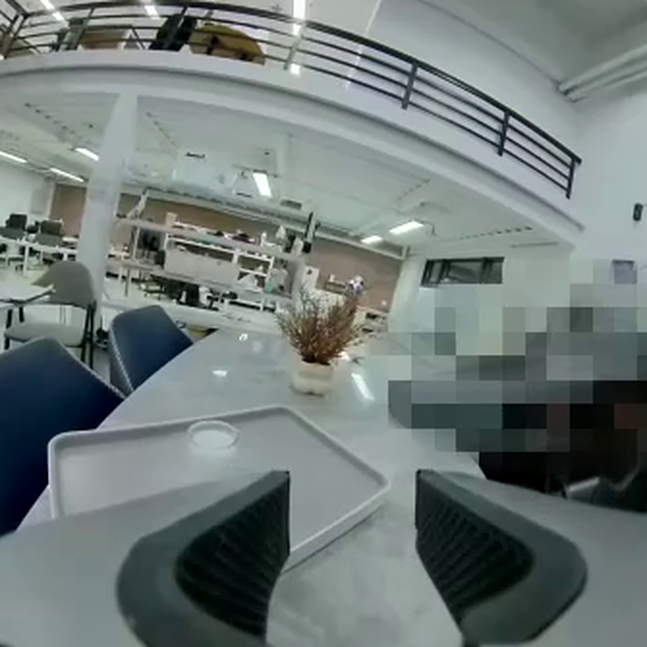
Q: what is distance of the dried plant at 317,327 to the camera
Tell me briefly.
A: Somewhere near 63.4cm.
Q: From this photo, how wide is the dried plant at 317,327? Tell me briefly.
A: 16.8cm or so.
